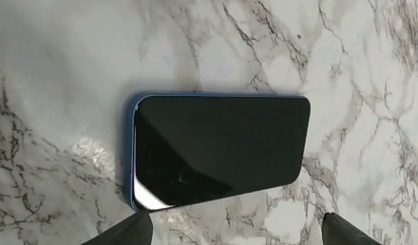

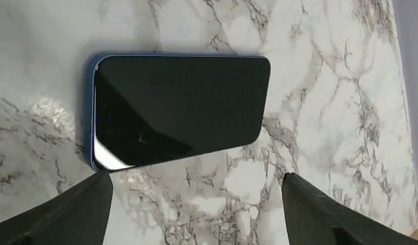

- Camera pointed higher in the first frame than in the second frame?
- Yes.
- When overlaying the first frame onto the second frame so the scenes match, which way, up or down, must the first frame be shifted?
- Up.
